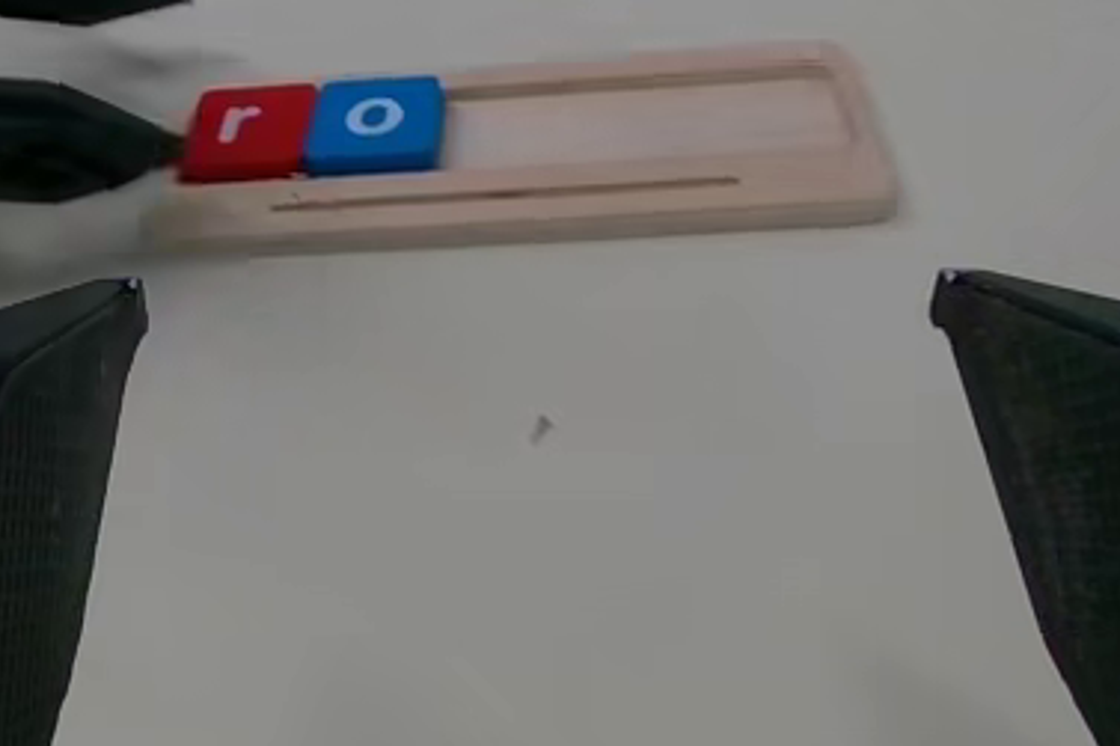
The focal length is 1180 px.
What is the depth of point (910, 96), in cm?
26.6
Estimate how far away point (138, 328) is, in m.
0.102
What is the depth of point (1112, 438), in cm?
7.7
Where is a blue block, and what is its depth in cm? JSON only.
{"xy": [375, 123], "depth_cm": 27.3}
